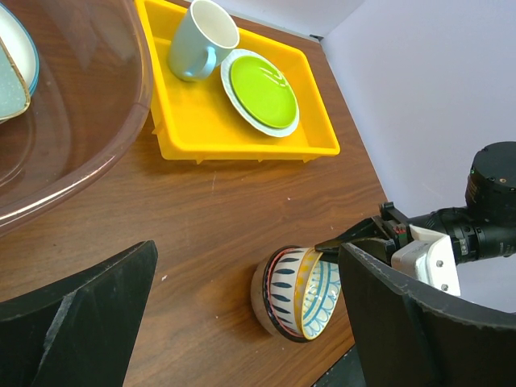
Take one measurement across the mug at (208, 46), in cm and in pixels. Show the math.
Physical span: about 7.8 cm
Opposite edges: (177, 29), (226, 56)
Span in the image = sqrt((226 - 177)^2 + (56 - 29)^2) = 56 px
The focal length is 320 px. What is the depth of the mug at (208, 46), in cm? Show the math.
Depth = focal length * physical span / span in the image = 320 * 7.8 / 56 = 44.6 cm
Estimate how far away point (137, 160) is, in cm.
41.6
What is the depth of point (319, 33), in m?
0.925
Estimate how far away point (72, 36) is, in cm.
34.8
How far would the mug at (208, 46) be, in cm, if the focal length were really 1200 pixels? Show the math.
Depth = focal length * physical span / span in the image = 1200 * 7.8 / 56 = 167.1 cm
